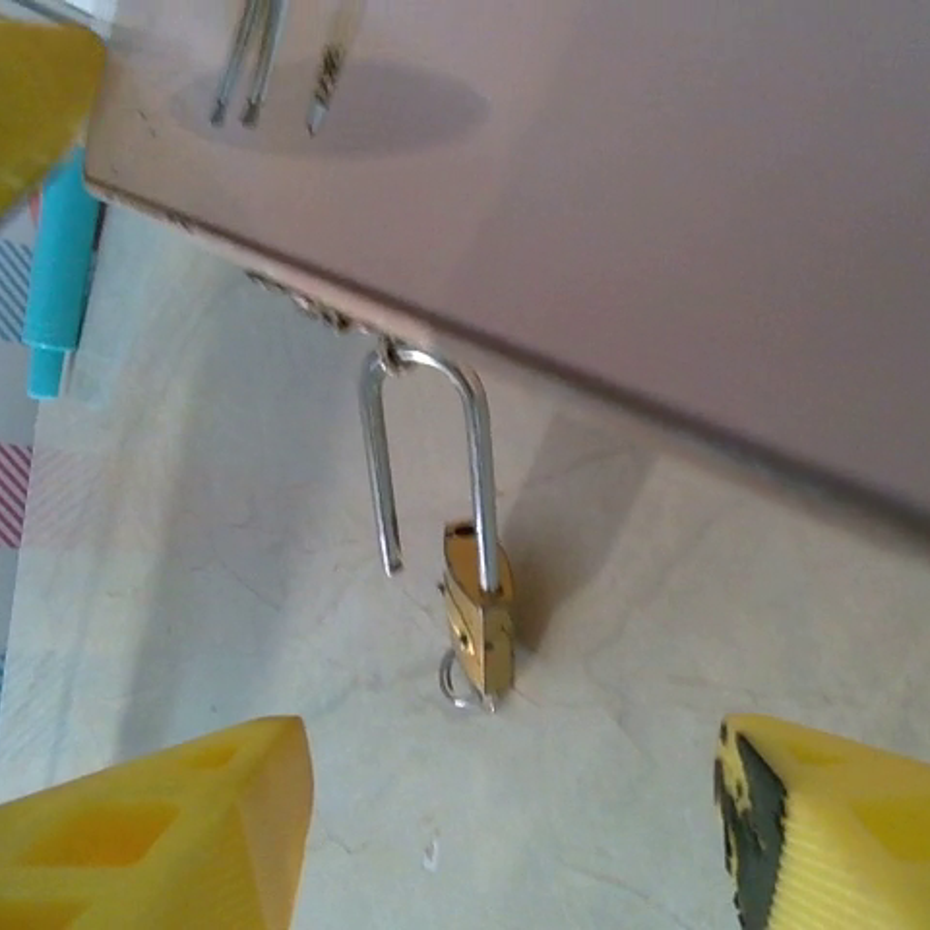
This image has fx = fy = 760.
Determine whether the silver shackle at (427,388) is within 9 cm of the end-effector fingertips. True or false? false
